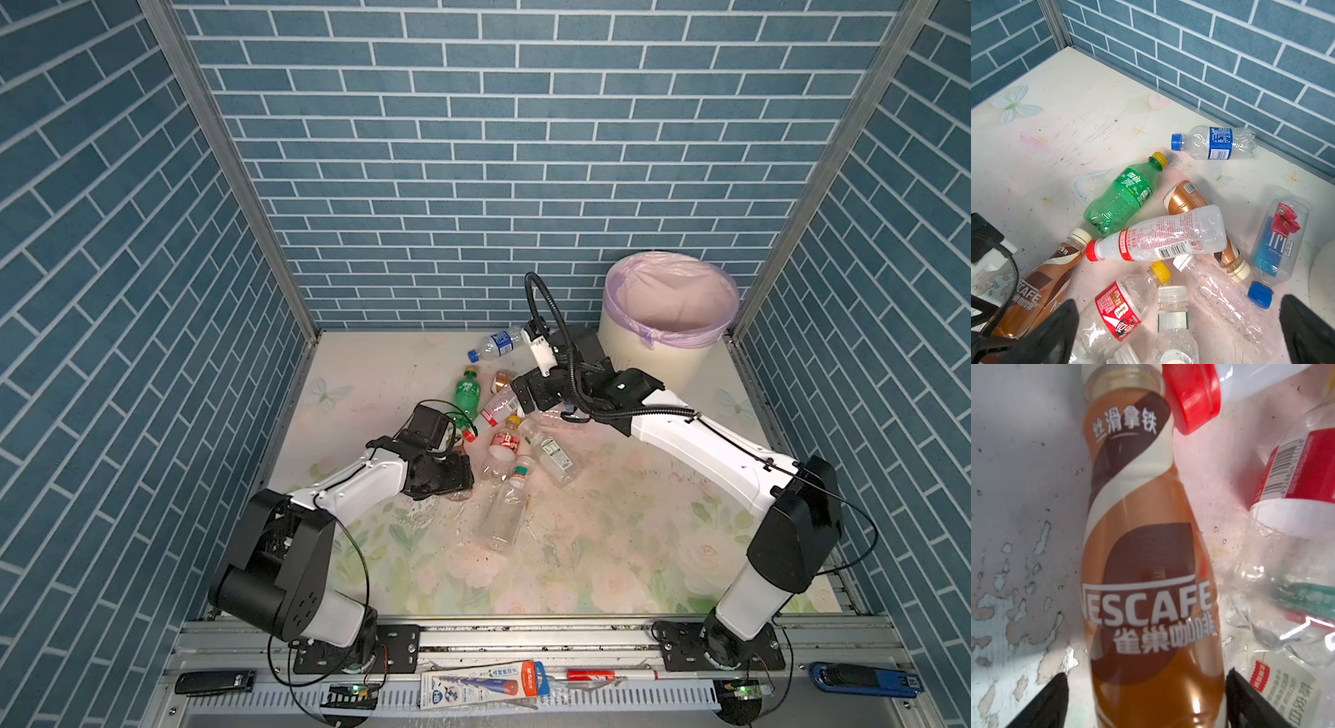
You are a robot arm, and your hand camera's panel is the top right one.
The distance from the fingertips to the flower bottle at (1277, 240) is 26 cm.
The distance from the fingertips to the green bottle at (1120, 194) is 24 cm.
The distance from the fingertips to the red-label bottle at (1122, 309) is 19 cm.
